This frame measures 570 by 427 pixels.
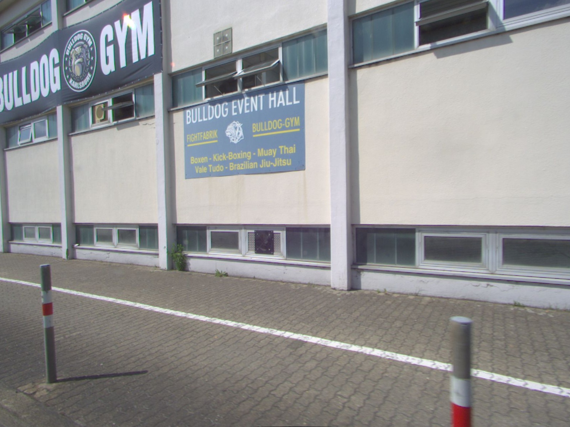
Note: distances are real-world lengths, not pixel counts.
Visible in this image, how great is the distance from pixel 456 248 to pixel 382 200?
124cm

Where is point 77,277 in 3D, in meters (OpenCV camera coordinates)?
(-4.31, 1.29, 7.37)

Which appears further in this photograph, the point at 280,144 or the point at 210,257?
the point at 210,257

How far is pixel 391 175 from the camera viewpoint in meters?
5.30

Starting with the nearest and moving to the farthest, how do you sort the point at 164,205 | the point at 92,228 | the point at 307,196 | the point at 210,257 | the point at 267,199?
the point at 307,196
the point at 267,199
the point at 210,257
the point at 164,205
the point at 92,228

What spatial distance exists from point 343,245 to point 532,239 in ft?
8.23

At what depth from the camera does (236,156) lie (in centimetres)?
686

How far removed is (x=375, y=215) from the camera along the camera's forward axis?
5443mm

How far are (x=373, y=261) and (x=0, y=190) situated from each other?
44.2 feet

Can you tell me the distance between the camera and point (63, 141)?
33.4ft

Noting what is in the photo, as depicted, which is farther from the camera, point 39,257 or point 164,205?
point 39,257

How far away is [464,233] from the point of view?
480 centimetres

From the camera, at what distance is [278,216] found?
642cm

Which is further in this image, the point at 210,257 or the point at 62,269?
the point at 62,269

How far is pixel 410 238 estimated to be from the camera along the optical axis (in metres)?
5.18

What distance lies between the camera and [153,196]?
8.31m

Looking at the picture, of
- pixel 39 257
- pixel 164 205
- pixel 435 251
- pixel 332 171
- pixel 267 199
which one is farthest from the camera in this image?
pixel 39 257

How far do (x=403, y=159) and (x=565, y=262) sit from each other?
2391 mm

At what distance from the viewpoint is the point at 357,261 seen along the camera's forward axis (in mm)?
5634

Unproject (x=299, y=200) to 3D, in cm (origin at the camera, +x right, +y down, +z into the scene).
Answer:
(26, -22, 619)

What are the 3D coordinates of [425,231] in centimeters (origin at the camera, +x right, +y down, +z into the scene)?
(207, 25, 510)

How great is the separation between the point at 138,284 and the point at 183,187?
2249mm

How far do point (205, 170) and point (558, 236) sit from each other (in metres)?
6.04
